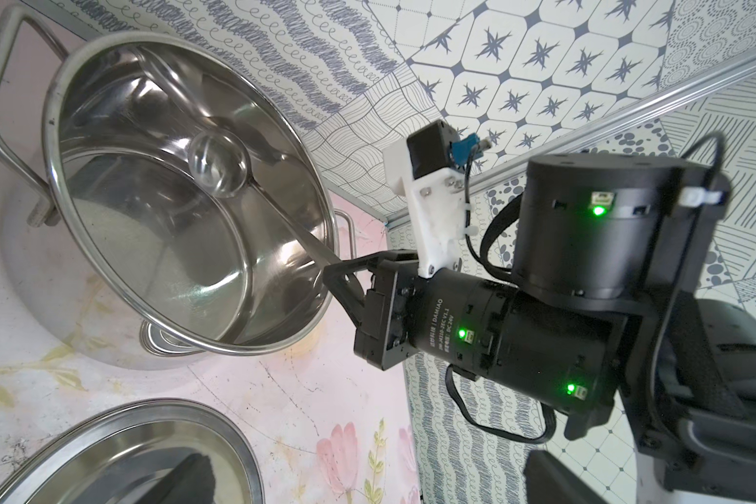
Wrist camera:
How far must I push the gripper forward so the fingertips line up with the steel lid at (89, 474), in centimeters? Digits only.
12.4
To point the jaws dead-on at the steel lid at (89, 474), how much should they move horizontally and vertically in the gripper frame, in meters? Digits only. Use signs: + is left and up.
[0.243, -0.180]
